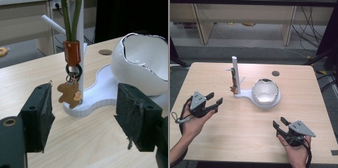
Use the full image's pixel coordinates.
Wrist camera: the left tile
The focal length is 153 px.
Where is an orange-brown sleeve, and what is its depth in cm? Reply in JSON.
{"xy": [71, 52], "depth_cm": 20.7}
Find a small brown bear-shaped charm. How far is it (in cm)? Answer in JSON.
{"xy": [68, 94], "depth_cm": 24.9}
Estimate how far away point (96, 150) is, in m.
0.22
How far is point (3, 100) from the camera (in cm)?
31.9
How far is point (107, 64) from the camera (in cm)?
44.1
